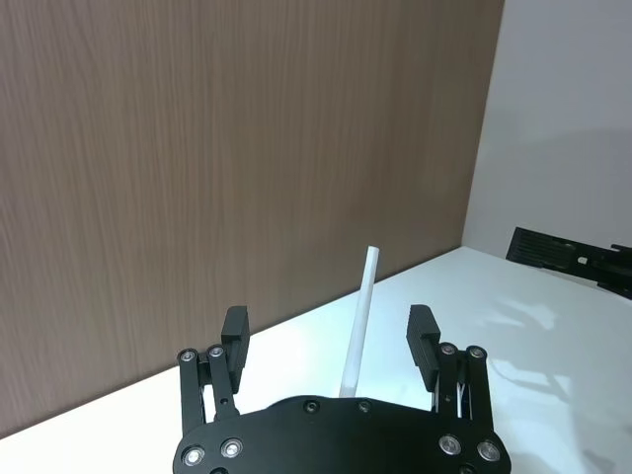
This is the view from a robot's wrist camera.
lens-to-pixel (166, 157) distance ... 13.9 inches
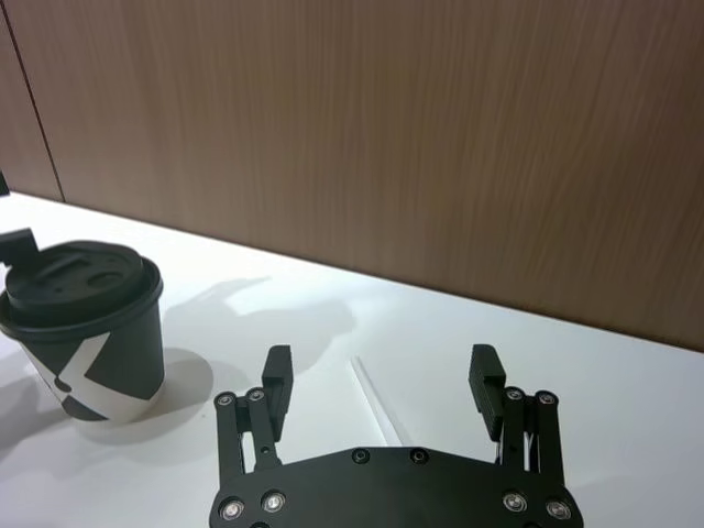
lens-to-pixel (422, 426) distance ... 12.0 inches
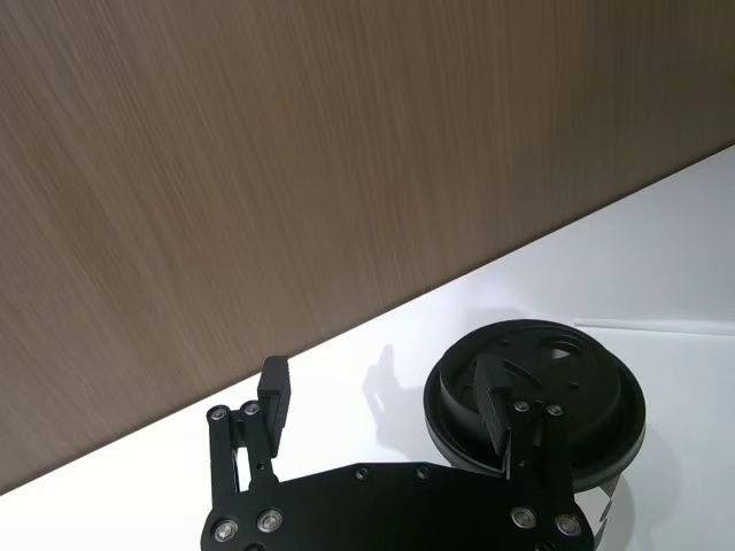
lens-to-pixel (160, 164) distance ... 12.6 inches
